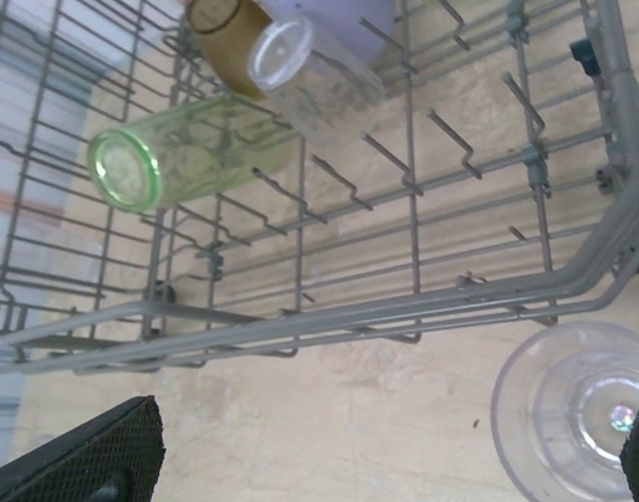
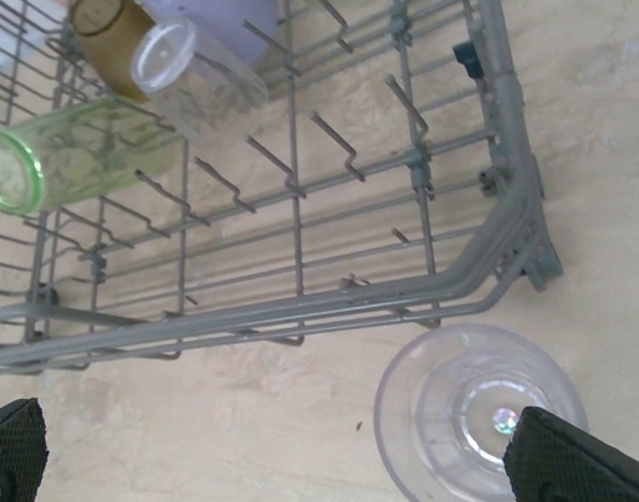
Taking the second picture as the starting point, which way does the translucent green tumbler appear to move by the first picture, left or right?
right

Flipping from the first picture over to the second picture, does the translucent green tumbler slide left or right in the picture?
left

